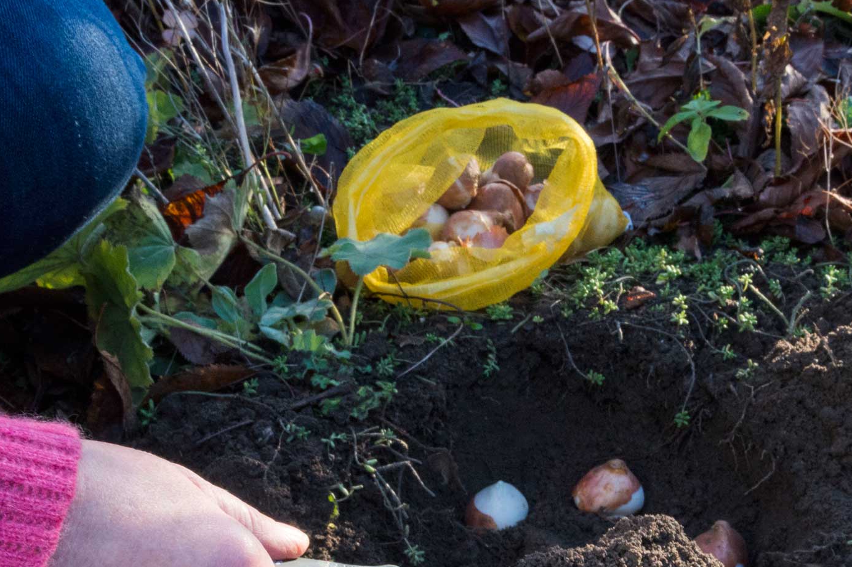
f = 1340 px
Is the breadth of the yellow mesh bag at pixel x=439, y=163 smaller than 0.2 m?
Yes
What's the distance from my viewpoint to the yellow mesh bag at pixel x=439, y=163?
102 cm
